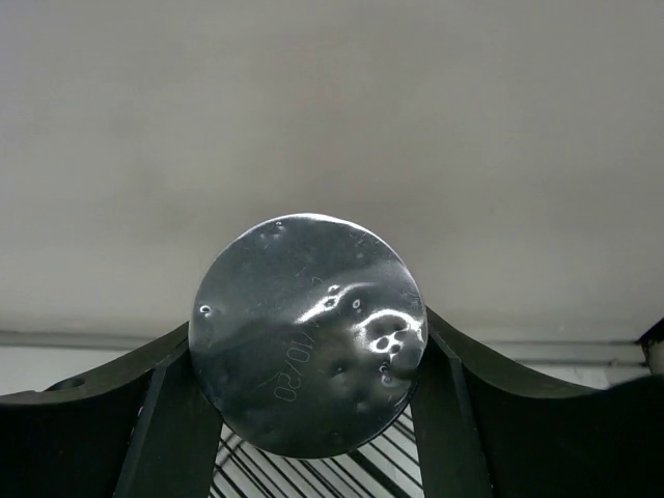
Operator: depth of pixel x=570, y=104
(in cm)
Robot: Maybe 25.2 cm.
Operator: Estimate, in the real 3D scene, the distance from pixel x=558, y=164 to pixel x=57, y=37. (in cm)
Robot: About 34.0 cm.
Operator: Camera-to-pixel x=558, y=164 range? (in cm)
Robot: 29.0 cm, roughly.
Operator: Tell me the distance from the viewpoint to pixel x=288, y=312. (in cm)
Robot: Around 10.4 cm.
